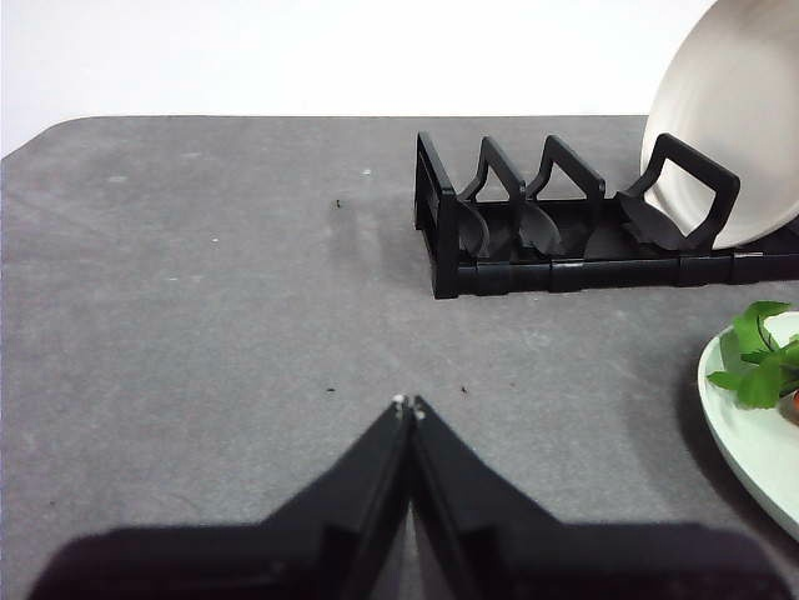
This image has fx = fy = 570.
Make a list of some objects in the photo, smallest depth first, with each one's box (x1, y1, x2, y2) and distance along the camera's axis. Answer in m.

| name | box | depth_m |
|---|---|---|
| white plate | [698, 312, 799, 540] | 0.280 |
| green leafy vegetable | [708, 301, 799, 408] | 0.293 |
| white plate | [640, 0, 799, 248] | 0.439 |
| black dish rack | [414, 132, 799, 299] | 0.440 |

